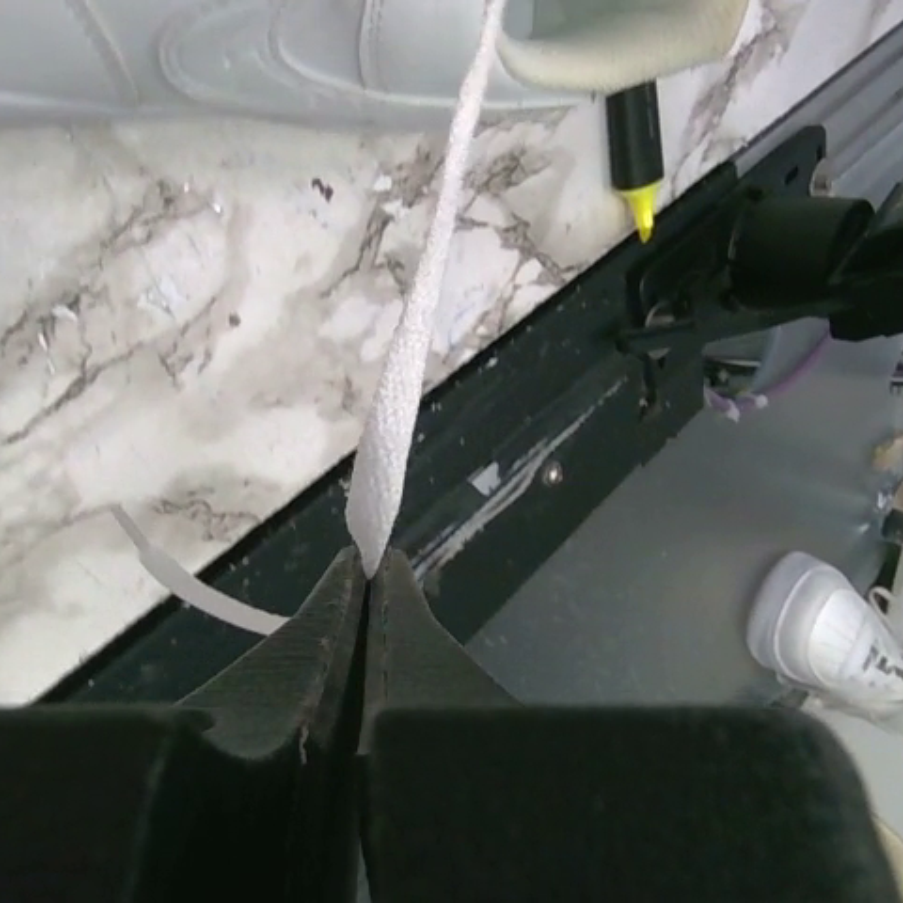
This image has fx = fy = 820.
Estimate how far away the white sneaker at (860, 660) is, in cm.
68.2
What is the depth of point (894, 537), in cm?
80.6
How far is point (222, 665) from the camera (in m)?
0.299
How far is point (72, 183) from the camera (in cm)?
21.7
